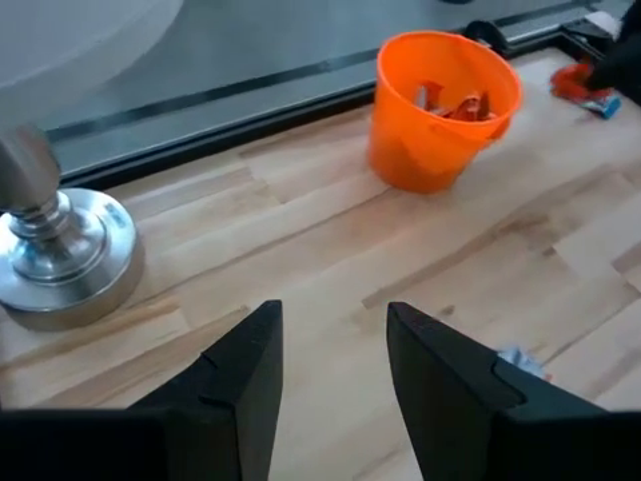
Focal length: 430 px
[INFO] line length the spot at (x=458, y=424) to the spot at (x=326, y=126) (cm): 50
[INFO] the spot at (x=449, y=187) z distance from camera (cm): 50
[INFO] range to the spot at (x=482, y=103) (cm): 47
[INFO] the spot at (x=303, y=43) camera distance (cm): 212
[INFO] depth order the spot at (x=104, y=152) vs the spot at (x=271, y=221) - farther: spot at (x=104, y=152)
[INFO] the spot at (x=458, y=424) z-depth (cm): 7
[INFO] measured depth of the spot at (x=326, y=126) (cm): 54
